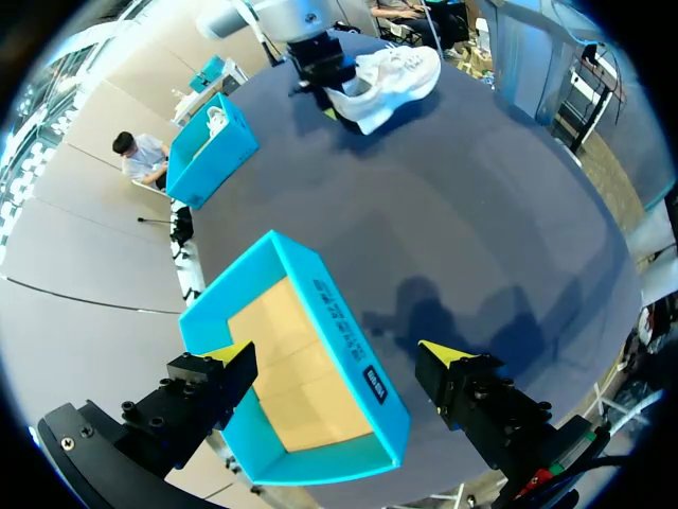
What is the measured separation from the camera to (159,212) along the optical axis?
6.051 ft

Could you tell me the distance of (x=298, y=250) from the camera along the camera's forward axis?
0.355 metres

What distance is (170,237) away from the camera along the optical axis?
1.872 m

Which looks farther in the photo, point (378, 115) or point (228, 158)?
point (228, 158)

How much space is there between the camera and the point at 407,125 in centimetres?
43.0

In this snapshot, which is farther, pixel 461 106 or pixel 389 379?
pixel 461 106

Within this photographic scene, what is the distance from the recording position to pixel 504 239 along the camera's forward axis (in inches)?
12.37

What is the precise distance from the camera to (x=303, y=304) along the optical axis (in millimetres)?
269

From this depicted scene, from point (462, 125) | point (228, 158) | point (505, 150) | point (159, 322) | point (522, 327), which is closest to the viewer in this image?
point (522, 327)

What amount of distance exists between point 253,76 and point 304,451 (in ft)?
4.848

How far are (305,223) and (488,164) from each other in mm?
407

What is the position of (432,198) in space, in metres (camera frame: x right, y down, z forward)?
(0.177, -0.113, 0.379)

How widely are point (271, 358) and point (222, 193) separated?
1.651ft

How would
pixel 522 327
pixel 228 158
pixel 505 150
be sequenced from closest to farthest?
pixel 522 327, pixel 505 150, pixel 228 158

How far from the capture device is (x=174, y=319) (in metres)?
1.357

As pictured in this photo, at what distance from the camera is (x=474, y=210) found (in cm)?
34.5

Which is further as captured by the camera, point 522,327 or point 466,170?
point 466,170

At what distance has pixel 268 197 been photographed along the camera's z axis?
526 mm

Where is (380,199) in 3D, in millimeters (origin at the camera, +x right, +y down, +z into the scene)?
(84, -115, 416)

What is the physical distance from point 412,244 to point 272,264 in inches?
9.77

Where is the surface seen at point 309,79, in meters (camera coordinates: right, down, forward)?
(-0.040, -0.262, 0.246)

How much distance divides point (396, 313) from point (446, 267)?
4.52 inches

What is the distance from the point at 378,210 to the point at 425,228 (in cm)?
9.5
